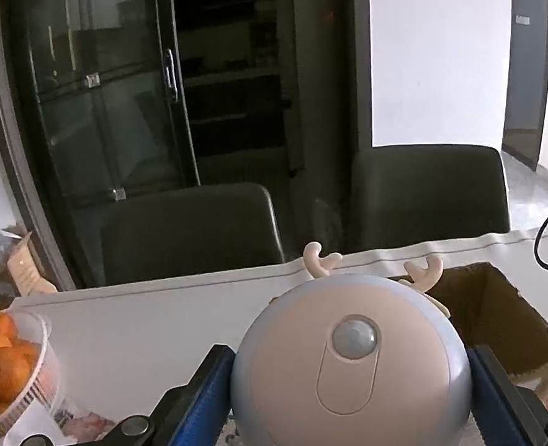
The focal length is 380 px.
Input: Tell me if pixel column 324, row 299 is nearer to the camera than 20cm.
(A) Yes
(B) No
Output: (A) Yes
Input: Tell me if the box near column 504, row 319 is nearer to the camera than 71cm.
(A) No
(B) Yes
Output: (B) Yes
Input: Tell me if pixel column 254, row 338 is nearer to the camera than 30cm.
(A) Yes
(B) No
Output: (A) Yes
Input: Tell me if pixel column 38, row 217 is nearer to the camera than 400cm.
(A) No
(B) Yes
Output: (B) Yes
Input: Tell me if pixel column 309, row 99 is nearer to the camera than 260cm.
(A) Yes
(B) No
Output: (A) Yes
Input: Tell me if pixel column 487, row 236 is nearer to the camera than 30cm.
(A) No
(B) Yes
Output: (A) No
